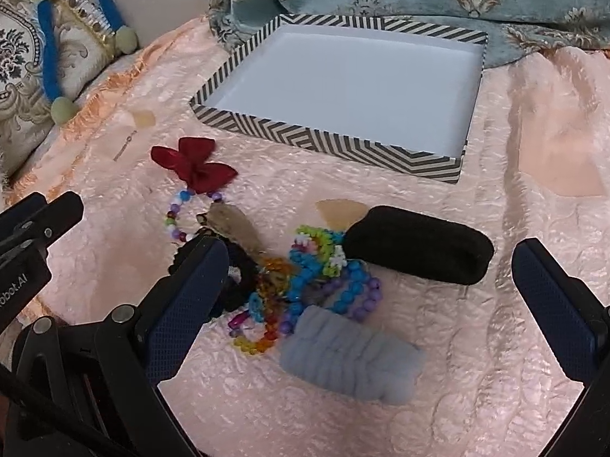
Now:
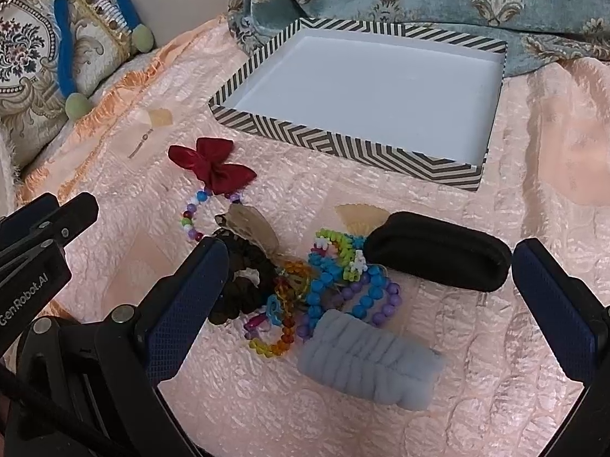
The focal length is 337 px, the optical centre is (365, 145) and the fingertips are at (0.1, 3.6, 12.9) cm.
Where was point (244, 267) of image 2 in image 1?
[229, 266]
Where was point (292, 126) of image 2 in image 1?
[271, 123]
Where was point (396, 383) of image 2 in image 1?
[377, 378]
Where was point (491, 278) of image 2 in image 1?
[470, 271]
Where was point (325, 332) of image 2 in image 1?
[306, 328]
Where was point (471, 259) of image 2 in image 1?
[451, 253]
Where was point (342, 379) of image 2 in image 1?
[323, 375]
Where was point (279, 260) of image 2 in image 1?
[260, 257]
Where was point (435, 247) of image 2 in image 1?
[415, 241]
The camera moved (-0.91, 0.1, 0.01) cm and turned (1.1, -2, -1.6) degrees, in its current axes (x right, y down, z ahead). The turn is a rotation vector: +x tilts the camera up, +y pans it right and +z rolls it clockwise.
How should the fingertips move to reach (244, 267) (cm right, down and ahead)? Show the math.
Match in image 1: (229, 266)
Lens distortion: too large to triangulate
Depth by eye ≈ 23.8 cm
Right of the camera ≈ -9.4 cm
Down from the camera ≈ 9.5 cm
From the fingertips = (right, down, depth) − fingertips = (-9.4, 9.5, 23.8) − (0.1, 3.6, 12.9) = (-9.5, 5.9, 10.9) cm
Between the fingers? no
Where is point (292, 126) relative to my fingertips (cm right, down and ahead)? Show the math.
Match in image 1: (271, 123)
Lens distortion: small
With the camera's turn undone = (271, 123) rotated by (-1.1, 2, 1.6) degrees = (284, 127)
Parallax in x = 284 − 292 = -8 px, too small to triangulate
Depth by eye ≈ 34.1 cm
Right of the camera = (x − centre x) × depth ÷ focal length = (292 − 365) × 34.1 ÷ 337 = -7.4 cm
Down from the camera = (y − centre y) × depth ÷ focal length = (126 − 145) × 34.1 ÷ 337 = -1.9 cm
From the fingertips = (right, down, depth) − fingertips = (-7.4, -1.9, 34.1) − (0.1, 3.6, 12.9) = (-7.5, -5.5, 21.2) cm
Between the fingers? no
